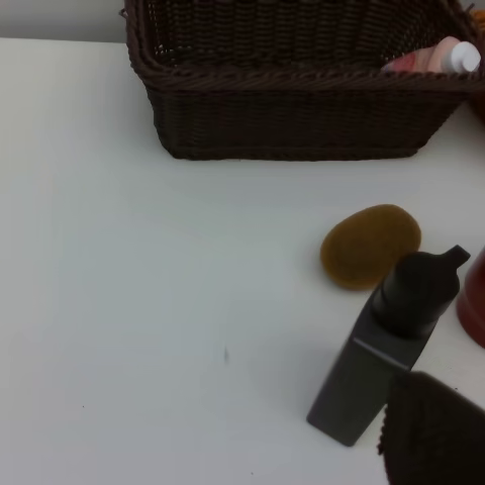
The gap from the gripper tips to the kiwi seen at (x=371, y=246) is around 39.0cm.
